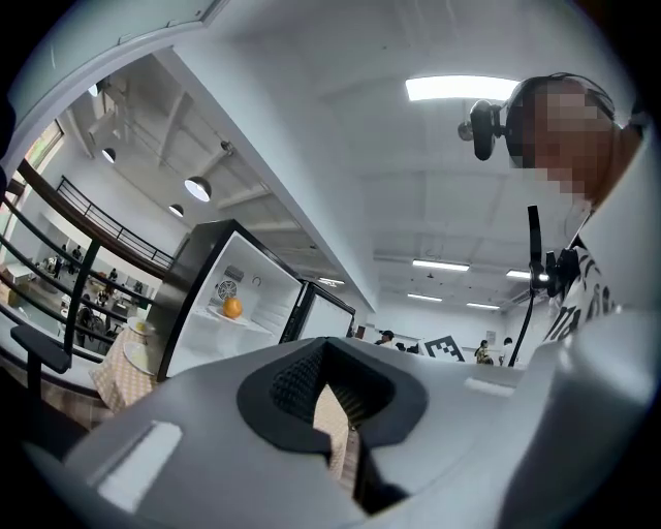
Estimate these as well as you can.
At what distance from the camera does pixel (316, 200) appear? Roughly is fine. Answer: 8 feet
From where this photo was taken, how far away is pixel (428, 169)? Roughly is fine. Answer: 8 feet
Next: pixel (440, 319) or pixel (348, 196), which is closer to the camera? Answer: Pixel (348, 196)
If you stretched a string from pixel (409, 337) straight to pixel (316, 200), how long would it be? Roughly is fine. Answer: 23 feet
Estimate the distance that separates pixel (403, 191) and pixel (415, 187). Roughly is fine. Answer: 1 foot
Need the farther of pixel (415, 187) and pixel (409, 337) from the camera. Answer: Pixel (409, 337)
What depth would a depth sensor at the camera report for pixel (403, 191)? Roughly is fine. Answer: 11 feet
